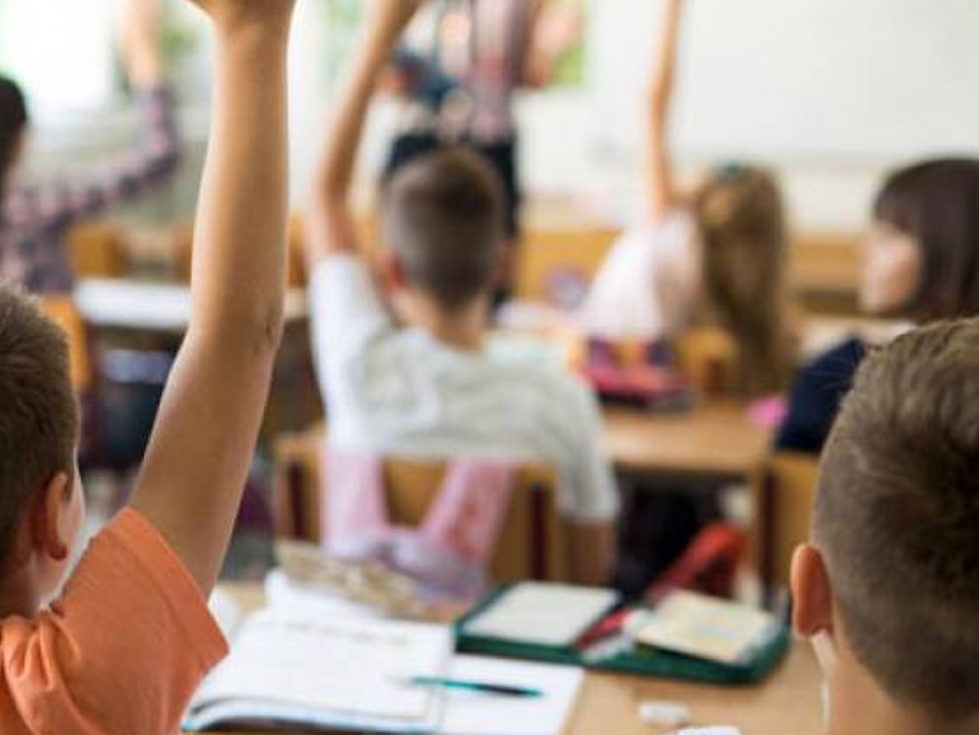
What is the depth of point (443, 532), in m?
2.639
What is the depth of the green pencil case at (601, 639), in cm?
194.9
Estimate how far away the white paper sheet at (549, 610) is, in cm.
207.0
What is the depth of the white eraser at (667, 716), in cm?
179.6
